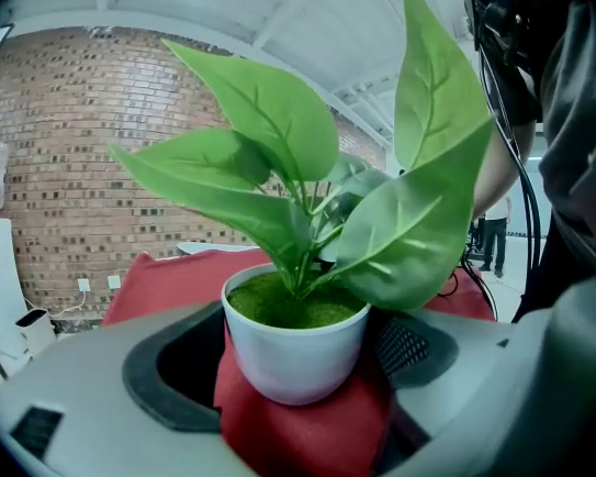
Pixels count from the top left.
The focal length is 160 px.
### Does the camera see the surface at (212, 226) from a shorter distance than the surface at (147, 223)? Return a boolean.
false

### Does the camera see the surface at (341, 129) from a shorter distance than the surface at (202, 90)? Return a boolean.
false

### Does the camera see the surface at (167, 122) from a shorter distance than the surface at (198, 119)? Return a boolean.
true

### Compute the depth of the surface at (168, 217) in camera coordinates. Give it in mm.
1084 mm, roughly.

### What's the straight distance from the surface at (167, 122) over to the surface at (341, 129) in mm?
Somewhere around 2531 mm.

